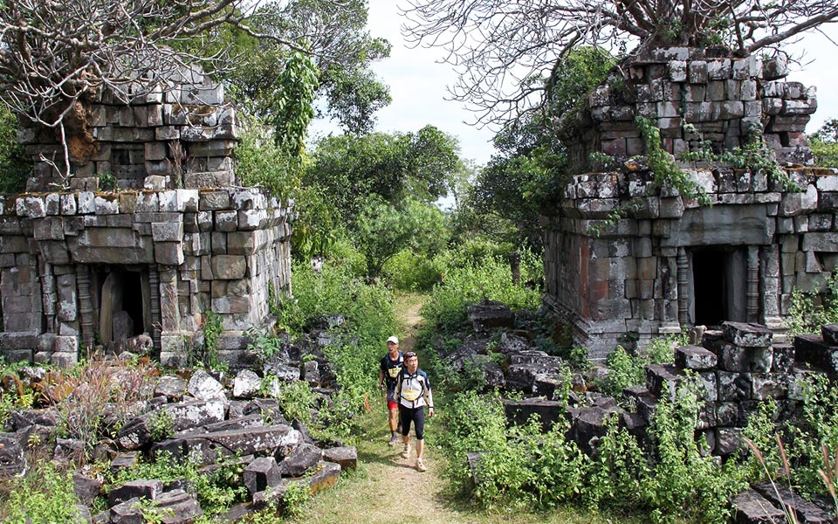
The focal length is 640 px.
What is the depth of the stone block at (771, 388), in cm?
588.7
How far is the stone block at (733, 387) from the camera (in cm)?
593.4
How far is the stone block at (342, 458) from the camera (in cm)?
667.6
